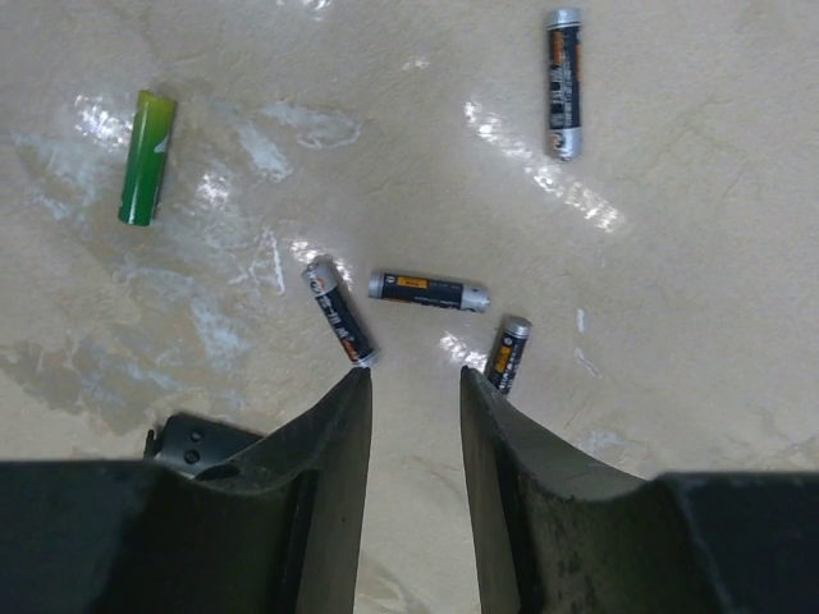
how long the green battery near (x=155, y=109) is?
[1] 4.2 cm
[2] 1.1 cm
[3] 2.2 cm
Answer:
[1] 4.2 cm
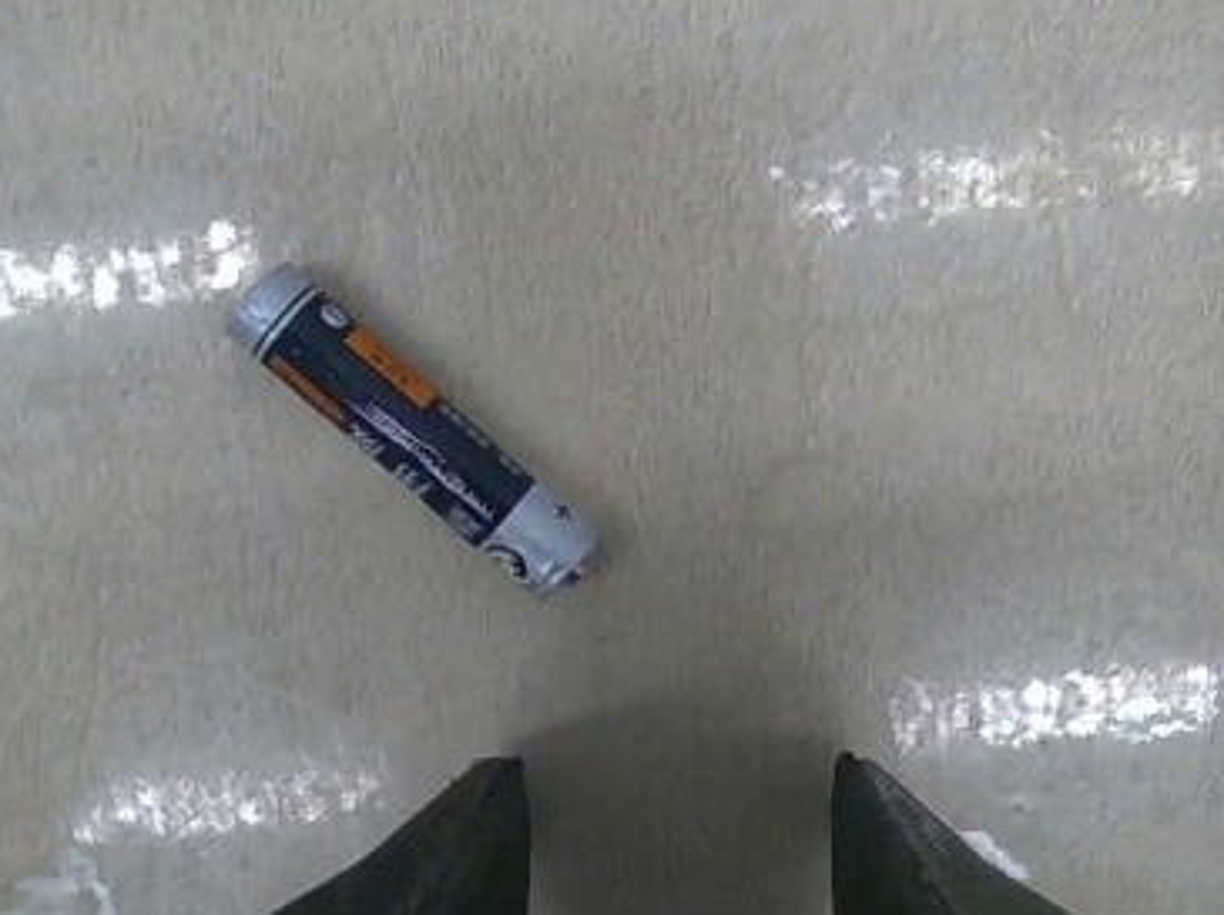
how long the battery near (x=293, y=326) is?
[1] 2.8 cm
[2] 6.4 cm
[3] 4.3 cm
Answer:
[3] 4.3 cm
